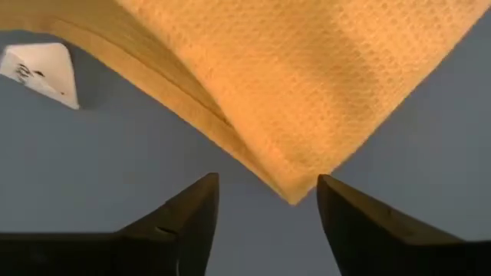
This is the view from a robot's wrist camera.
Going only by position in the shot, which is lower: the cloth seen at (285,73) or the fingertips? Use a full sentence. In the shot, the fingertips appear lower than the cloth seen at (285,73).
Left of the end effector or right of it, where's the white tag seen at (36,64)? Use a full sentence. From the hand's current position, the white tag seen at (36,64) is to the left.
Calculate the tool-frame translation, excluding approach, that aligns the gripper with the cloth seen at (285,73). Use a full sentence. To line the gripper up with the cloth seen at (285,73) in its own frame, it should move 0.8 centimeters to the right and 4.4 centimeters up.
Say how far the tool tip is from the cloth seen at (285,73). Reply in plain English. Straight-line range from the fingertips to the cloth seen at (285,73): 4.9 centimeters.
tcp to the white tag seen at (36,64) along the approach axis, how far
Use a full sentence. Depth-wise, along the approach, the white tag seen at (36,64) lies in front of the fingers by 3.8 centimeters.
